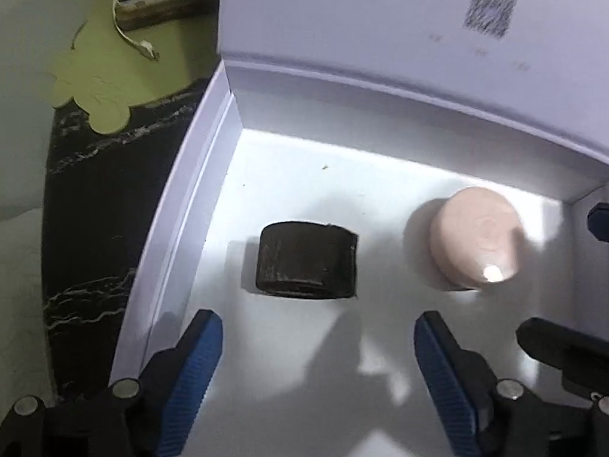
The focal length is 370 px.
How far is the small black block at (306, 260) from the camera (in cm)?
14.2
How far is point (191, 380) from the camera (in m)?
0.086
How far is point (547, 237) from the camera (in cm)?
17.3
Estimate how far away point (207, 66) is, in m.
0.196
